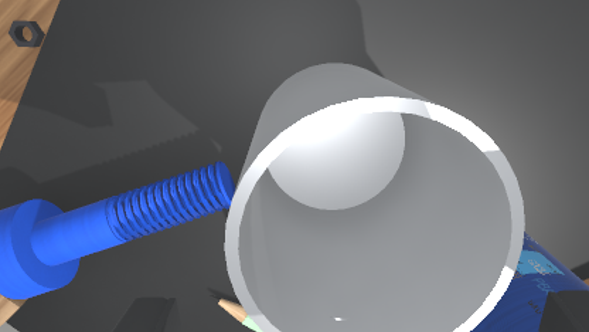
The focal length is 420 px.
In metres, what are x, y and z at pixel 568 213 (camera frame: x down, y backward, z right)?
(0.023, -0.199, 0.135)

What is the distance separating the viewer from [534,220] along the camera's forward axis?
200 millimetres

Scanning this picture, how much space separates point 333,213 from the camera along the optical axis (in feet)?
0.618

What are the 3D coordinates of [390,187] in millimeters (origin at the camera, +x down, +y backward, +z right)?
(10, -184, 43)

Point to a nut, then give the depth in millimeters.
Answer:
(19, 36), 170 millimeters

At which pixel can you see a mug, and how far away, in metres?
(368, 223), 0.172 metres

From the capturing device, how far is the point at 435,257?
0.126 metres

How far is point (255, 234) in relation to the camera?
4.80 inches

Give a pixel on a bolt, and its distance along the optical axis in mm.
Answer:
(41, 244), 169 mm

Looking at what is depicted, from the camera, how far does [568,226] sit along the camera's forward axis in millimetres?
201

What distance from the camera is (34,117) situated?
0.597ft

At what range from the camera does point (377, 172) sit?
187 millimetres

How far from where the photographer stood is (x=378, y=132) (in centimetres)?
18.1
